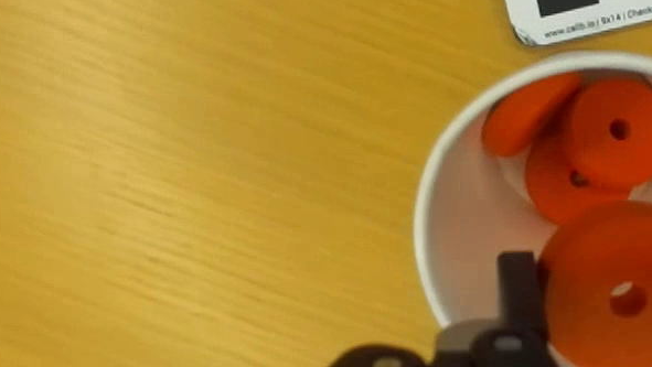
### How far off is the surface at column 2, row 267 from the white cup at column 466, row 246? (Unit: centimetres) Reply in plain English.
Between the white cup at column 466, row 246 and the surface at column 2, row 267, the distance is 21.1 cm.

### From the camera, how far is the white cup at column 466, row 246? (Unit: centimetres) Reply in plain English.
From the lens, the white cup at column 466, row 246 is about 22.6 cm away.

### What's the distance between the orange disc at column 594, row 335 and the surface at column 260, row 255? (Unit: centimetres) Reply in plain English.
The straight-line distance between the orange disc at column 594, row 335 and the surface at column 260, row 255 is 18.9 cm.

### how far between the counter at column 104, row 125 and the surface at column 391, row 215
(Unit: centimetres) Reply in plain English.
The counter at column 104, row 125 and the surface at column 391, row 215 are 11.2 cm apart.

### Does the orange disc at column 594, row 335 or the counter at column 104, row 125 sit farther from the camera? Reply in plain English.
Between the orange disc at column 594, row 335 and the counter at column 104, row 125, the one lying at greater depth is the counter.

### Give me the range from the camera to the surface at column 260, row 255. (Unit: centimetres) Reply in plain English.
The surface at column 260, row 255 is at a depth of 32.6 cm.

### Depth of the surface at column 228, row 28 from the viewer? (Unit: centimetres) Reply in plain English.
The z-distance from the camera to the surface at column 228, row 28 is 30.1 cm.

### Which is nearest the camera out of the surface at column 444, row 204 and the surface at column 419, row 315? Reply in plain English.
Comparing the surface at column 444, row 204 with the surface at column 419, row 315, the nearer to the camera is the surface at column 444, row 204.

